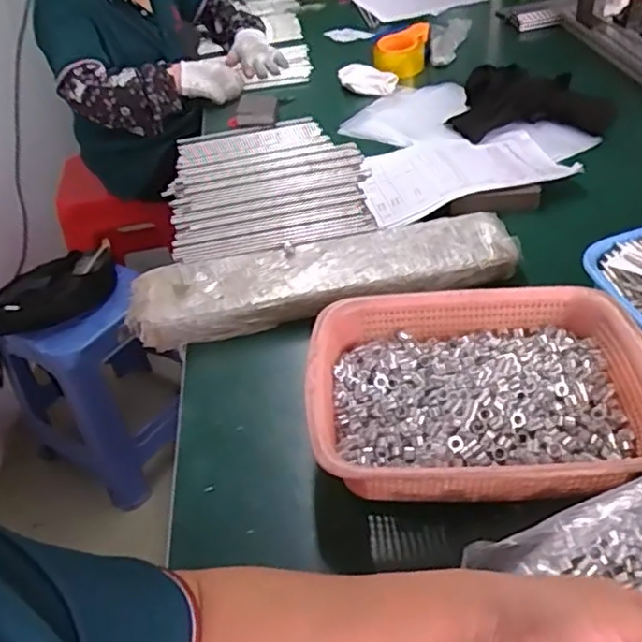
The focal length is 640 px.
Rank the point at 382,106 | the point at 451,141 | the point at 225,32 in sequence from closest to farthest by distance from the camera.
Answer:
the point at 451,141 → the point at 382,106 → the point at 225,32

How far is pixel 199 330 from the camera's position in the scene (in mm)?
700

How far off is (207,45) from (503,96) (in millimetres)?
683

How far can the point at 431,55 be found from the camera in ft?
4.061

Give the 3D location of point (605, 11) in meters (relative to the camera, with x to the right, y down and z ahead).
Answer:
(0.558, -0.608, 1.250)

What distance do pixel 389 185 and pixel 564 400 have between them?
467mm

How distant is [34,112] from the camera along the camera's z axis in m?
1.318

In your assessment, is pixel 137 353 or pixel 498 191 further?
pixel 137 353

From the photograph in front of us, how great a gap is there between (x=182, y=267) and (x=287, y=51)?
2.545 ft

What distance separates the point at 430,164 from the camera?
957 mm

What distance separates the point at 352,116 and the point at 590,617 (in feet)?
3.103

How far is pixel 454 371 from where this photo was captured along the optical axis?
58.4 cm

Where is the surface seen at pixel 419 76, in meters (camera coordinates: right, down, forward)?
(0.190, -0.472, 1.225)

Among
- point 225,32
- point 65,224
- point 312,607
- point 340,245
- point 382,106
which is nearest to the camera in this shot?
point 312,607

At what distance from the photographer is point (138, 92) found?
1.115 meters

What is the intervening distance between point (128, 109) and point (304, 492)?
846mm

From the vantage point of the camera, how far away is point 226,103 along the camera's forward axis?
1182mm

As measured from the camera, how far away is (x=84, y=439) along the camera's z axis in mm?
1263

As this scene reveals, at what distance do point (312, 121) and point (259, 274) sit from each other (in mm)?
476

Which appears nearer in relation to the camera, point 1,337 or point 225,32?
point 1,337

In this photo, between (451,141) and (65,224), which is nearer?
(451,141)

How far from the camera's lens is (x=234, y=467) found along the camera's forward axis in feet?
1.918

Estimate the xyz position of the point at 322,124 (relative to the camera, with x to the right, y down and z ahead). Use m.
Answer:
(0.002, -0.344, 1.111)
